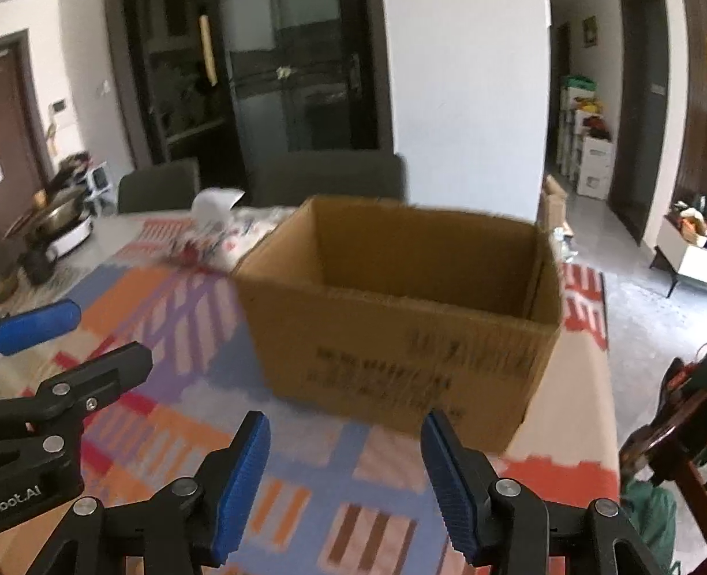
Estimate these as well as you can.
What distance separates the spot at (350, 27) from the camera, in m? From the lens, the spot at (350, 27) is about 1.163 m away.
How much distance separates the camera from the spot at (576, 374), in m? The depth of the spot at (576, 374) is 0.321 m.
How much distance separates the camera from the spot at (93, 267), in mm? From the lens, the spot at (93, 267) is about 659 mm away.
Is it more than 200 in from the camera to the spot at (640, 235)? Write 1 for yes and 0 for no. 0
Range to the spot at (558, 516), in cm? Measured from the camera, the spot at (558, 516) is 6.6 cm away.
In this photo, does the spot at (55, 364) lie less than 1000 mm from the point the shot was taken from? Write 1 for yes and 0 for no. 1
